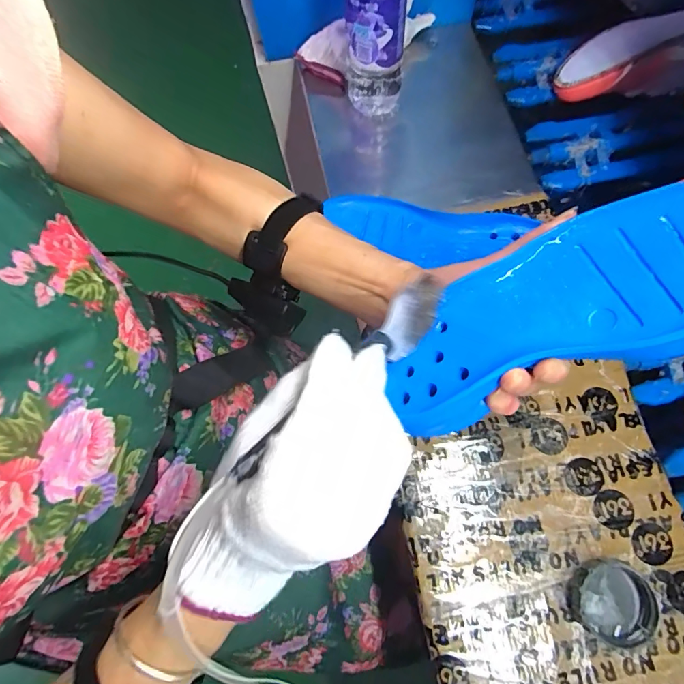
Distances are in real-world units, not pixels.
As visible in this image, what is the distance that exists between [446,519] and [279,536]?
0.237 metres

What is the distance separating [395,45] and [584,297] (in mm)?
370

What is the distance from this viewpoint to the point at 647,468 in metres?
0.371

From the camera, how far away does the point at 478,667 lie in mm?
336

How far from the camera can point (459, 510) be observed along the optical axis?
37.4 centimetres

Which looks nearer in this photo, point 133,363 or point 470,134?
point 133,363

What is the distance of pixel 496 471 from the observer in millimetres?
383

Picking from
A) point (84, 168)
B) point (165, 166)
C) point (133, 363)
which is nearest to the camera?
point (133, 363)

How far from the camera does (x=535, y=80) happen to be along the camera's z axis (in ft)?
1.863

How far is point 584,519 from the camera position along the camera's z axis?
36.4 cm

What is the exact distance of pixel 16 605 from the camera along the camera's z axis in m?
0.202

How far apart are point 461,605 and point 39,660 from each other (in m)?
0.362

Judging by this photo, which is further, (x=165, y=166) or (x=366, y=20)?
(x=366, y=20)

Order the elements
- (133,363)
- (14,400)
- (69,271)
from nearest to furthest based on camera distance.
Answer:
(14,400) → (69,271) → (133,363)

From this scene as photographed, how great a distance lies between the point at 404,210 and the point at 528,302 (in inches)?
8.97

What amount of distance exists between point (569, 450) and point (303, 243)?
0.990ft

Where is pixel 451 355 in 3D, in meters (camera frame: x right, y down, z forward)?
(0.069, 0.009, 0.266)

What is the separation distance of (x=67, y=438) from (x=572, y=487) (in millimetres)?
385

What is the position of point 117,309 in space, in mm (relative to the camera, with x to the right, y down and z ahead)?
(-118, -17, 234)

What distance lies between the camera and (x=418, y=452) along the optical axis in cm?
39.5

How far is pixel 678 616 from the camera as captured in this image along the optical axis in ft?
1.102

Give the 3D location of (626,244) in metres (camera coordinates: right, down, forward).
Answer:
(0.165, -0.056, 0.240)

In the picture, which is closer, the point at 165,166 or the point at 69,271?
the point at 69,271
